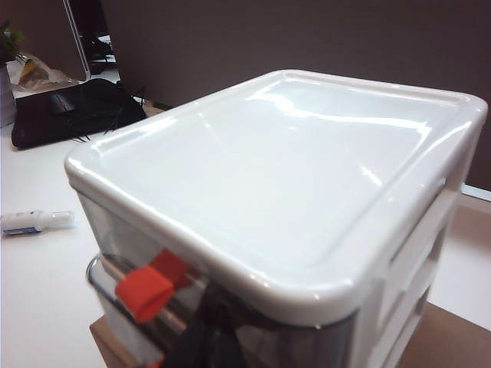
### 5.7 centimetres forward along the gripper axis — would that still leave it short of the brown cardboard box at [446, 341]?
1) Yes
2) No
1

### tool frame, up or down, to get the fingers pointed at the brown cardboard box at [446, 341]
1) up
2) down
2

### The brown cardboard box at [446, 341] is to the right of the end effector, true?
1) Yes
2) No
1

